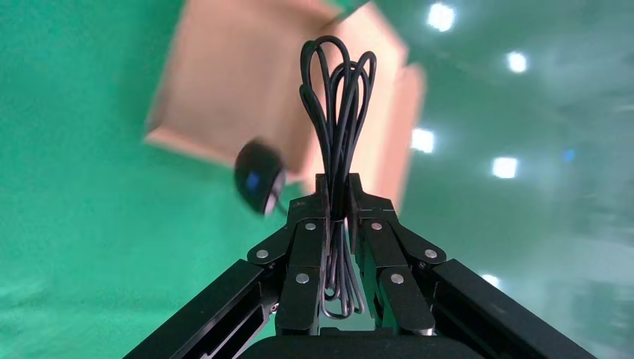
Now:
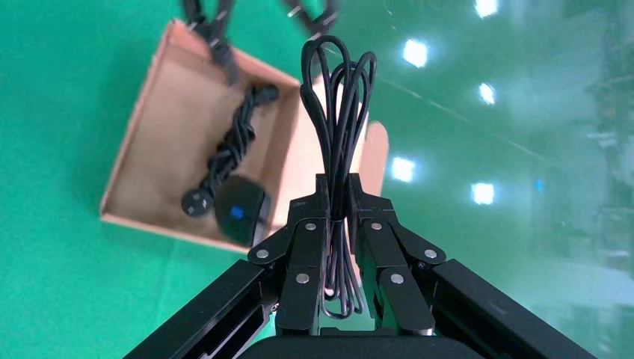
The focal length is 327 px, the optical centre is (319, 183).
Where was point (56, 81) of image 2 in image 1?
out of view
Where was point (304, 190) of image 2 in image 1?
hidden
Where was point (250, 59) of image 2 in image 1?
out of view
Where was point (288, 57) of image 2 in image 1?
out of view
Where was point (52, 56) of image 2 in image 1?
out of view
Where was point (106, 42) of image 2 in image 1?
out of view
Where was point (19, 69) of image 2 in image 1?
out of view
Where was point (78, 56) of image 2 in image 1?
out of view
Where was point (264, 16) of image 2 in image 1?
out of view
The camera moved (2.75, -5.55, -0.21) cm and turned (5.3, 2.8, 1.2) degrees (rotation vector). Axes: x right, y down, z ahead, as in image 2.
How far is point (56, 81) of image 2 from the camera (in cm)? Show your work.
In image 1: out of view, so can't triangulate
Depth by eye ≈ 30.8 cm
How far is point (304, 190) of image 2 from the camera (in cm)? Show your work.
In image 1: hidden, so can't triangulate
Depth by eye ≈ 43.4 cm
